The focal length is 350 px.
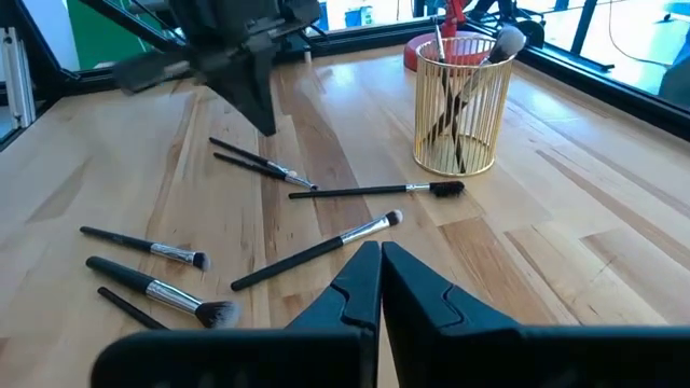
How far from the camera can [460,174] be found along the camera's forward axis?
0.315 meters

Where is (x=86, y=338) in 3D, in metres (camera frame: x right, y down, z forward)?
(-0.164, 0.089, 0.213)

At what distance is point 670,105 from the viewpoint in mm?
357

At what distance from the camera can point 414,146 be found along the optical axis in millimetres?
344

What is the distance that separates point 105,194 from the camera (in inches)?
13.16

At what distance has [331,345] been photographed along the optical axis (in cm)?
3.4

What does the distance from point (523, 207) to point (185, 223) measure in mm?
278

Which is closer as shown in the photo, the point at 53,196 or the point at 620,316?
the point at 620,316

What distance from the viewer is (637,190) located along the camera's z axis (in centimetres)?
28.5

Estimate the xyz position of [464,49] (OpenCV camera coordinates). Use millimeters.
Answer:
(99, -131, 311)

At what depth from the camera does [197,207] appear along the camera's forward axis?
30.9 cm

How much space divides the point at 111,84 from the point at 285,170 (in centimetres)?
42.9

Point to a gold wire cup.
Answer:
[458,108]

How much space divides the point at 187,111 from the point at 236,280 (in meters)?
0.331

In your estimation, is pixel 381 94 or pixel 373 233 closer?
pixel 373 233

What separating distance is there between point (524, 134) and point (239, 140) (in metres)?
0.314

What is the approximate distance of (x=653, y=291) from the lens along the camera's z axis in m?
0.211

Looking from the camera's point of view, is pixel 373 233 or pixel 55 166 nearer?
pixel 373 233
